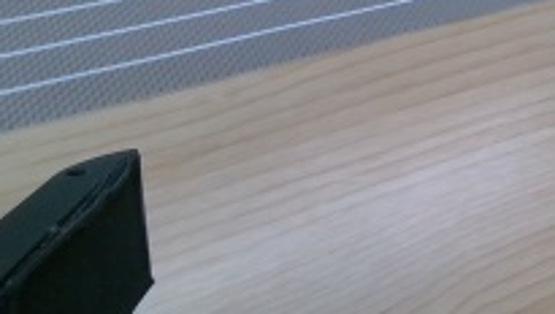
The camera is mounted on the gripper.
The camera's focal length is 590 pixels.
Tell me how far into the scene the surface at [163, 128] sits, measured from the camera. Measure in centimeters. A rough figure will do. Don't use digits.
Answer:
Sixteen centimetres
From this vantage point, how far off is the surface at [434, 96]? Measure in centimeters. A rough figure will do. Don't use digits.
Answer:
Eighteen centimetres
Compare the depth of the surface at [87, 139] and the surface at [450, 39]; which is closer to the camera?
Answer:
The surface at [87, 139]
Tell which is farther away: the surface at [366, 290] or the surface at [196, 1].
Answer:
The surface at [196, 1]
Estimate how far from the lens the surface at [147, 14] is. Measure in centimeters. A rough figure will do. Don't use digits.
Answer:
Eighteen centimetres
